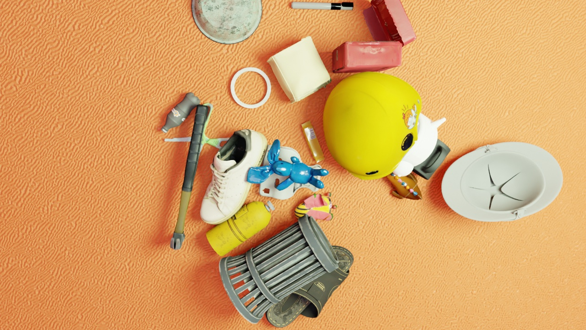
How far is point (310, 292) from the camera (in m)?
0.989
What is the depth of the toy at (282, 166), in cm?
92.8
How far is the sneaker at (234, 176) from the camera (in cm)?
94.1
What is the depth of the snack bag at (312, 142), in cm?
99.9
